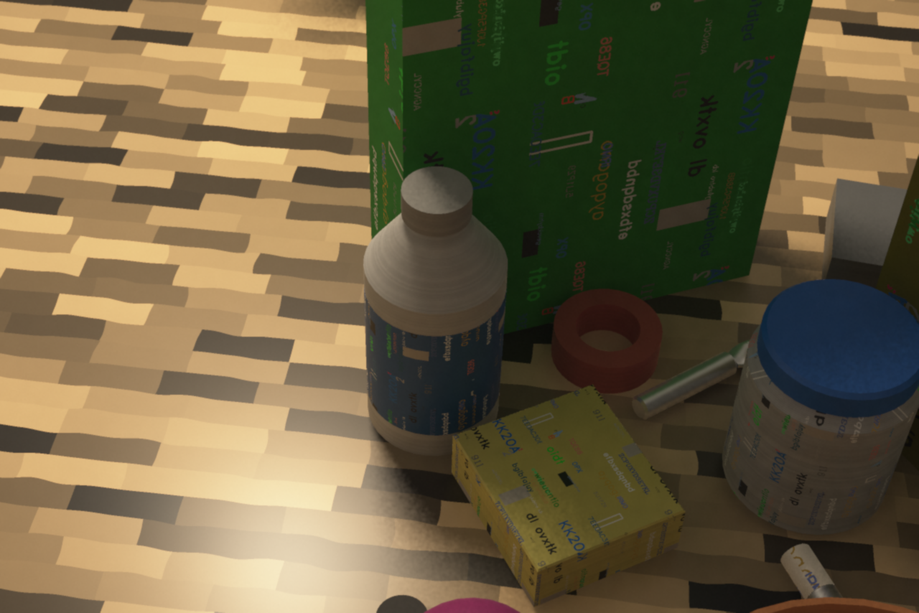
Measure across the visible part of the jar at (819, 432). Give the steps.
True span ≈ 11.4 cm
Opposite edges: (795, 531), (856, 282)
Span in pixels = sqrt((856 - 795)^2 + (531 - 282)^2) = 256 px
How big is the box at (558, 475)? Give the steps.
True span ≈ 8.5 cm
Opposite edges: (519, 411), (617, 572)
Span in pixels = sqrt((617 - 519)^2 + (572 - 411)^2) = 188 px
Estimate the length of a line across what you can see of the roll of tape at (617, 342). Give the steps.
True span ≈ 5.2 cm
Opposite edges: (553, 334), (659, 348)
Span in pixels = sqrt((659 - 553)^2 + (348 - 334)^2) = 107 px
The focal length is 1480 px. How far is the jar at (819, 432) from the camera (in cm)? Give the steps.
Distance from the camera = focal length * true span / span in pixels = 1480 * 11.4 / 256 = 65.9 cm
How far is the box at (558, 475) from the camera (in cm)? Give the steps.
Distance from the camera = focal length * true span / span in pixels = 1480 * 8.5 / 188 = 66.9 cm
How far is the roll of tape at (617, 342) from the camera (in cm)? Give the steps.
Distance from the camera = focal length * true span / span in pixels = 1480 * 5.2 / 107 = 71.9 cm
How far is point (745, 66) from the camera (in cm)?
67.3
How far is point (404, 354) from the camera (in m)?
0.646
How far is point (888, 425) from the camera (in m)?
0.611
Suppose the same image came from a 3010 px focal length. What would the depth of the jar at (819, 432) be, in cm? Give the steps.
Distance from the camera = focal length * true span / span in pixels = 3010 * 11.4 / 256 = 134.0 cm
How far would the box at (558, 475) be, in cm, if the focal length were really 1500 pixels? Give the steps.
Distance from the camera = focal length * true span / span in pixels = 1500 * 8.5 / 188 = 67.8 cm
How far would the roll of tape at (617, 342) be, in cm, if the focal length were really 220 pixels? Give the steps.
Distance from the camera = focal length * true span / span in pixels = 220 * 5.2 / 107 = 10.7 cm
